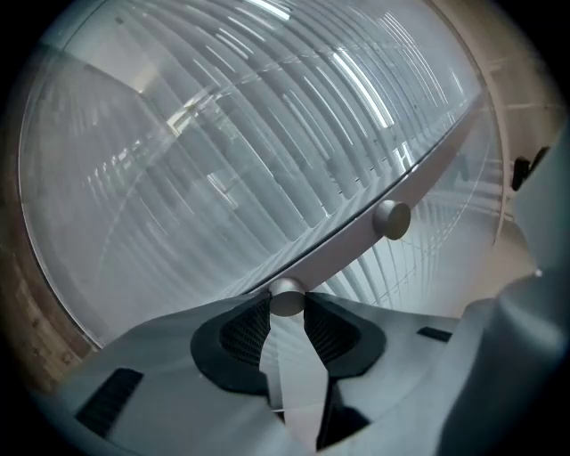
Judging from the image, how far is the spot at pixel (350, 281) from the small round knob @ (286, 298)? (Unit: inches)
4.9 inches

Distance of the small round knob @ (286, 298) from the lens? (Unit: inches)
3.7 inches

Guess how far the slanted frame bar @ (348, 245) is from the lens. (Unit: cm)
11.0 centimeters

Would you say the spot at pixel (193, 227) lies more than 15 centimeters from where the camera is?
No

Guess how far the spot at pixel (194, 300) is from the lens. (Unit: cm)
12.5 centimeters

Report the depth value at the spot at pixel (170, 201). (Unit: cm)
9.7 centimeters

